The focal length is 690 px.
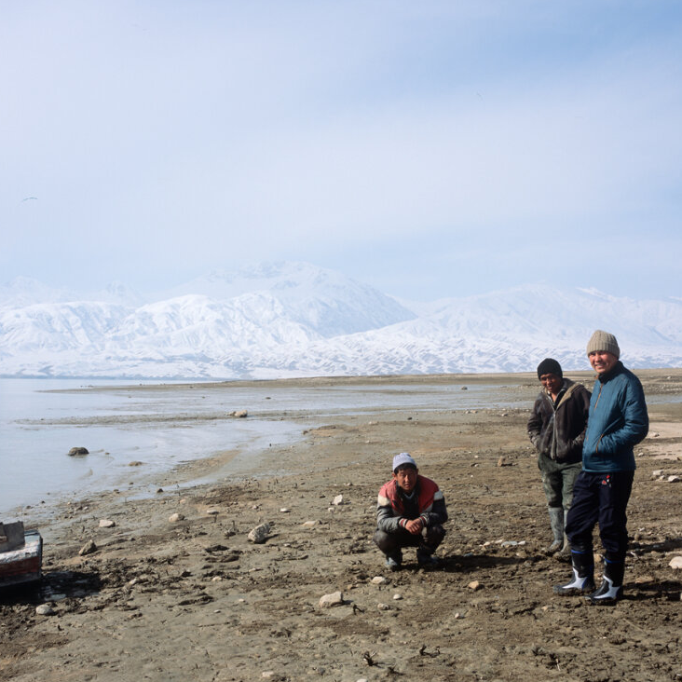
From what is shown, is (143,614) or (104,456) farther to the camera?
(104,456)

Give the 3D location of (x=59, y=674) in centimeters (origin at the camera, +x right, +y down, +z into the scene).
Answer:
(-213, 252, 495)

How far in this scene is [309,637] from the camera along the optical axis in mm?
5390

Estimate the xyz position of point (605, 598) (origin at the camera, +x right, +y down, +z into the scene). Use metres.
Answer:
(2.25, 2.20, 5.79)

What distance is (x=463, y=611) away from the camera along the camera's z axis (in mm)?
5835

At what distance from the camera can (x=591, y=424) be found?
20.0 feet

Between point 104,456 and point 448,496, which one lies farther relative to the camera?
point 104,456

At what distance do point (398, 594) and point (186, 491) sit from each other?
8.57 metres

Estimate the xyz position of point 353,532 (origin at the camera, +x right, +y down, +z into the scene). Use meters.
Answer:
(0.17, 2.59, 9.12)

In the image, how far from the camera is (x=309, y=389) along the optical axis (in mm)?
74226

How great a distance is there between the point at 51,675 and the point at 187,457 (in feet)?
51.1

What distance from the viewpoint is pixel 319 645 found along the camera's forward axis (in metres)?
5.23

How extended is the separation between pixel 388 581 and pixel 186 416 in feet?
106

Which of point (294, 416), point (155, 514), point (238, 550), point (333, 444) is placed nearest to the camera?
point (238, 550)

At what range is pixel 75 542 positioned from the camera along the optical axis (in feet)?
32.1

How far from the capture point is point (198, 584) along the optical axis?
7.07m

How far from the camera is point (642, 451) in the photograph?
15957mm

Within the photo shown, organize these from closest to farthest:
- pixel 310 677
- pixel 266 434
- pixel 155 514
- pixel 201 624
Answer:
1. pixel 310 677
2. pixel 201 624
3. pixel 155 514
4. pixel 266 434

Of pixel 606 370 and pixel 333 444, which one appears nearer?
pixel 606 370

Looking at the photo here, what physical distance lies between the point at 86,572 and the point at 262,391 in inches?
2527

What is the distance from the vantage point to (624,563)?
21.3 ft

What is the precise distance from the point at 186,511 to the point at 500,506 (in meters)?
5.21

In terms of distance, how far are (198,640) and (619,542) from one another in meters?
3.63
